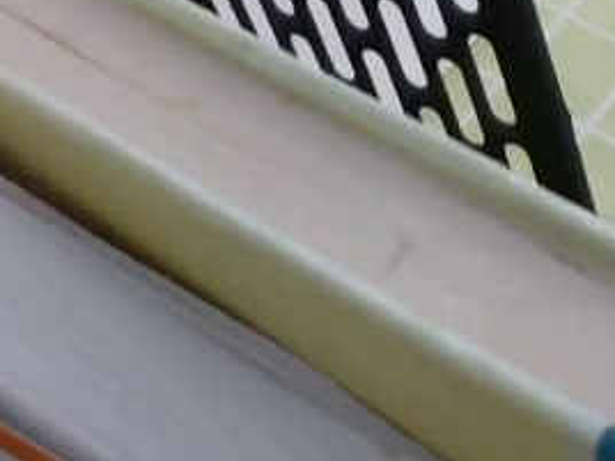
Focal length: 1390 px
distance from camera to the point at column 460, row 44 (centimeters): 33.1
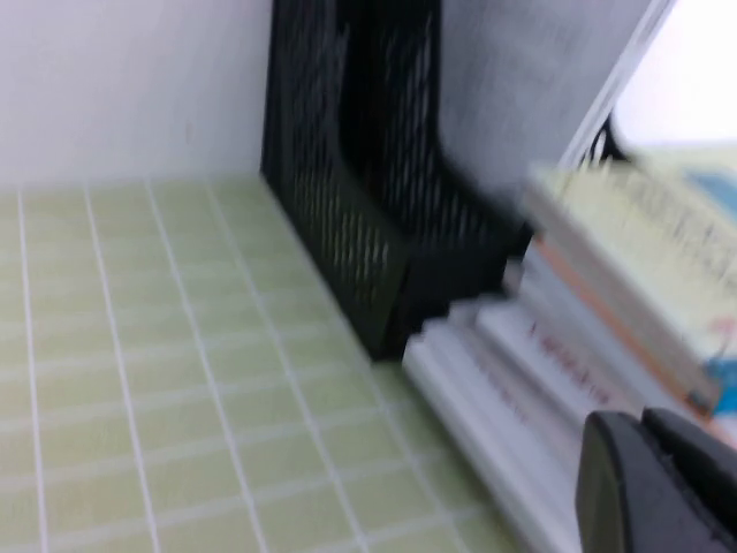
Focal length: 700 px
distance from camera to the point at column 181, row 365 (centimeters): 44.9
